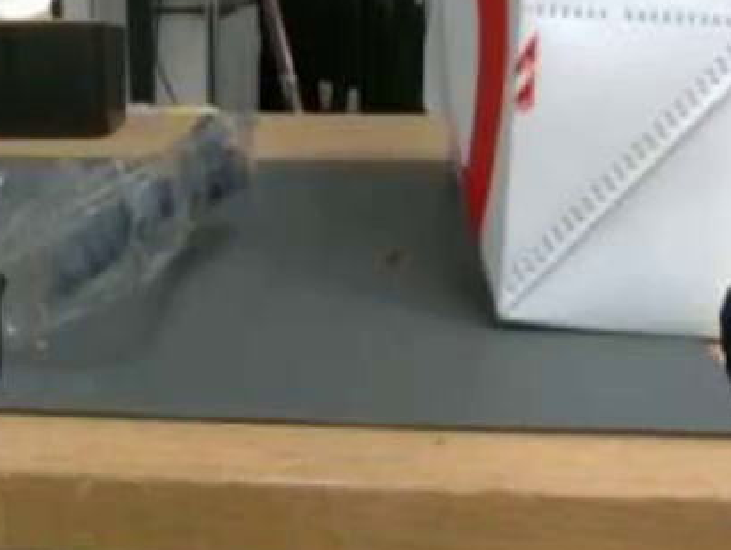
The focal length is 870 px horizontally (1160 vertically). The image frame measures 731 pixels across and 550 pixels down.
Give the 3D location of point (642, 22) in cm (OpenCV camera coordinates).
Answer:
(10.6, -7.3, 34.0)

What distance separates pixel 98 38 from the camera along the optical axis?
0.74 metres

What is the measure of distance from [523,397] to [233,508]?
11.0 centimetres

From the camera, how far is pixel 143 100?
1535mm

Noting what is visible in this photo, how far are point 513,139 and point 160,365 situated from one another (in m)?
0.15

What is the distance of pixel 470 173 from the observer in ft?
1.38

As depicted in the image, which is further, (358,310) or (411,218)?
(411,218)

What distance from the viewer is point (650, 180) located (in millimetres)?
352

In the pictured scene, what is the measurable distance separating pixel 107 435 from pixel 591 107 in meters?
0.21

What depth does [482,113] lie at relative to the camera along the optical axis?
39.8 cm

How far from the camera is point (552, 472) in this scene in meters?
0.27

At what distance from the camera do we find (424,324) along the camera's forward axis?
14.45 inches

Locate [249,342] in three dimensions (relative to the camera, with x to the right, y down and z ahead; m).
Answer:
(-0.047, 0.021, 0.345)

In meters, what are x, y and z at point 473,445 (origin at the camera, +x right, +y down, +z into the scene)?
(0.034, 0.041, 0.280)

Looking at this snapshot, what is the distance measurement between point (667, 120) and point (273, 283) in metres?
0.18

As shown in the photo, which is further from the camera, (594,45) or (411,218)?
(411,218)

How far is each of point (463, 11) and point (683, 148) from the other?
12.7cm

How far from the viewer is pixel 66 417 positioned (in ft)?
0.94

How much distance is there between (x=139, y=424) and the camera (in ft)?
0.94

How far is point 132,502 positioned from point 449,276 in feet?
0.68
